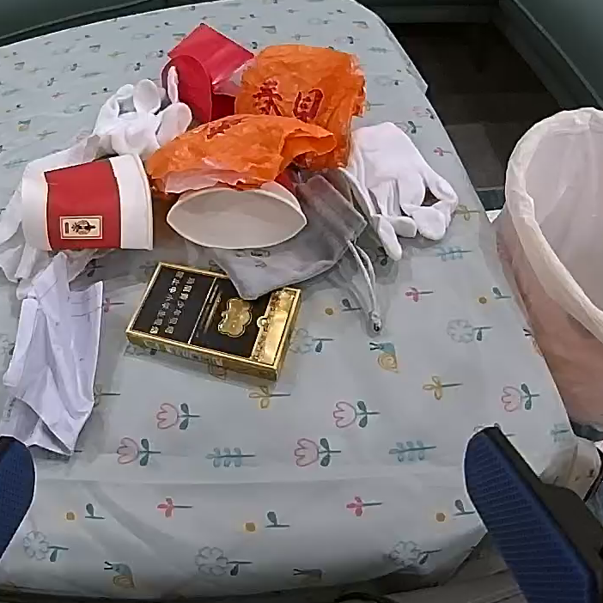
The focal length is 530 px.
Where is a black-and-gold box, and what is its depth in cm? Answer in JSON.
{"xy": [216, 318], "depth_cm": 30.5}
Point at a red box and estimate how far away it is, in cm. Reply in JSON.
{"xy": [205, 64], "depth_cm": 41.3}
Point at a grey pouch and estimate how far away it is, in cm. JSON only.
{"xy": [287, 260], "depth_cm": 33.0}
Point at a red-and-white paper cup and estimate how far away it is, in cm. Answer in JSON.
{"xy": [89, 215], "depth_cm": 32.5}
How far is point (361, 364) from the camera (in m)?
0.292
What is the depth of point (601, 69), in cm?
61.6
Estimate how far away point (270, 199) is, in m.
0.320
